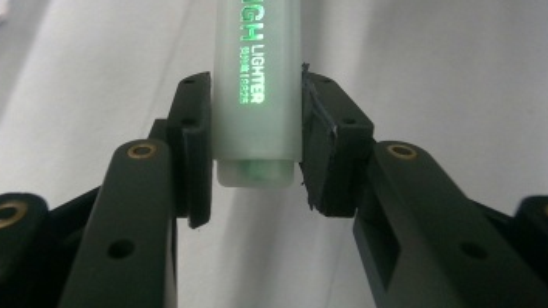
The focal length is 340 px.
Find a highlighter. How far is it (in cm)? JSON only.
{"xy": [257, 64], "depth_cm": 8.3}
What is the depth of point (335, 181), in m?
0.08
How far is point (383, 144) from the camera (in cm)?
7.7
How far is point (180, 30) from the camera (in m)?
0.16
